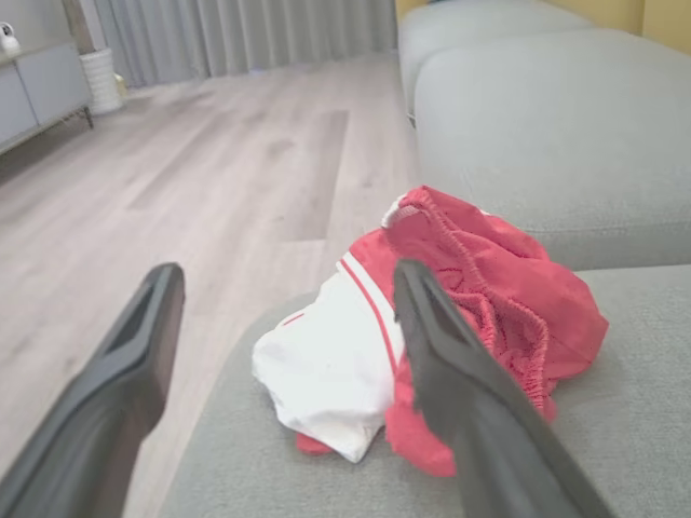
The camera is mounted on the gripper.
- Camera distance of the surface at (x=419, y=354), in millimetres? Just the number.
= 90
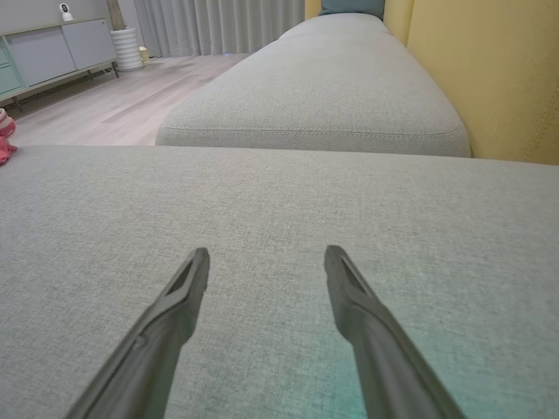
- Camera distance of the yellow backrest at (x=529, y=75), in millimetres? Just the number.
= 376
